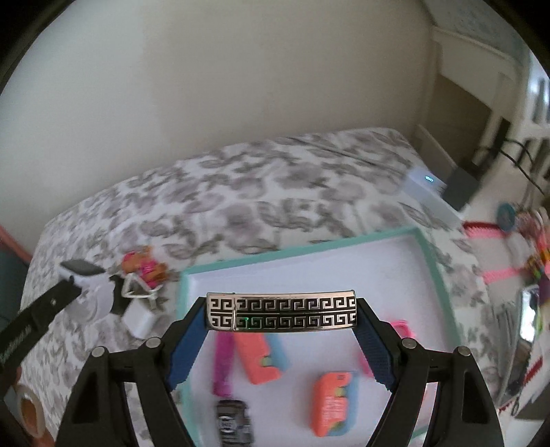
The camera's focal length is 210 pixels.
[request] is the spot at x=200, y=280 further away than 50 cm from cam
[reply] no
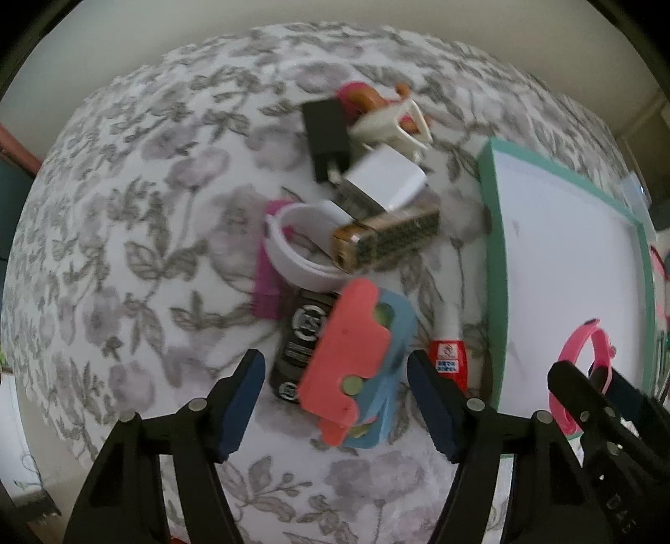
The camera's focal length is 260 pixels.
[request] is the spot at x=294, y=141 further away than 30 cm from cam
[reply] no
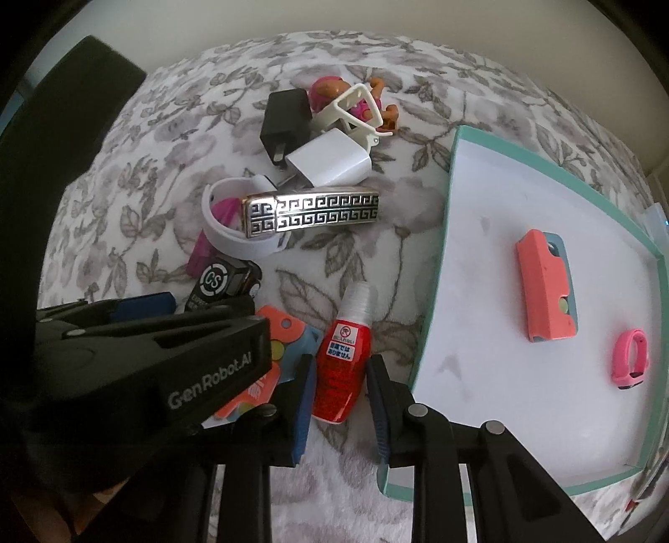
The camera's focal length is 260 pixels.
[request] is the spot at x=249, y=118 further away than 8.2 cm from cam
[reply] yes
